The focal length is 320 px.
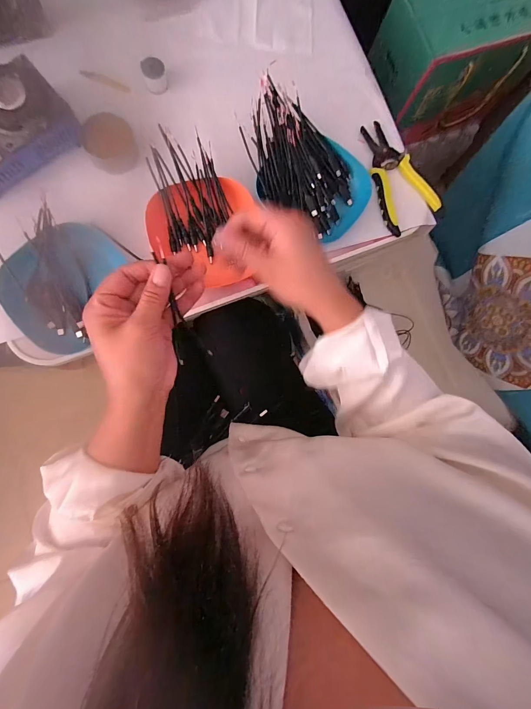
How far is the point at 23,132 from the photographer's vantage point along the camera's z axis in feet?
1.220

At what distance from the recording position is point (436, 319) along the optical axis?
3.155ft

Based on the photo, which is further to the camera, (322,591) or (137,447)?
(137,447)

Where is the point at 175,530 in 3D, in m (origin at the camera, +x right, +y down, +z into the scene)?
(-0.067, 0.130, 0.237)

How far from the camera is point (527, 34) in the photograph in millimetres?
561

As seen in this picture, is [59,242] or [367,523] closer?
[367,523]

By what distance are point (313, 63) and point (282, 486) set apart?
57.5 cm

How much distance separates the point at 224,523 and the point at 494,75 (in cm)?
95.2

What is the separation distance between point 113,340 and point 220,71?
0.443 metres

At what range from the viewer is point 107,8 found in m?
0.436

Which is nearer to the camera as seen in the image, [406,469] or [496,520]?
[496,520]

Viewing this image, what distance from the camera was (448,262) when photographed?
82.2cm

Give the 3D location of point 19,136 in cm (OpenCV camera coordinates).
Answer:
(-28.6, -25.3, 37.1)

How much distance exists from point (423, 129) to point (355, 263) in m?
0.321

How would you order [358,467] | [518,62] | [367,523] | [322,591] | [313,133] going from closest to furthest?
[322,591]
[367,523]
[358,467]
[313,133]
[518,62]

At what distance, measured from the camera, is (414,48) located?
57.7cm

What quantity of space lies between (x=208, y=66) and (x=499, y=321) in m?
0.712

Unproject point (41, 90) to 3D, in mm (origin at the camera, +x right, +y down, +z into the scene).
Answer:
(-258, -304, 368)

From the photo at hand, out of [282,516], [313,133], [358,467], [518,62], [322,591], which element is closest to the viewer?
[322,591]

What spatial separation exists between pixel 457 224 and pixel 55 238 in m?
0.814

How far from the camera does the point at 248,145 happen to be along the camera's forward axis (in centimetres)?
40.7

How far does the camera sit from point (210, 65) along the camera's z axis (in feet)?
1.482

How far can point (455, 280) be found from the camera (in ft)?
2.692
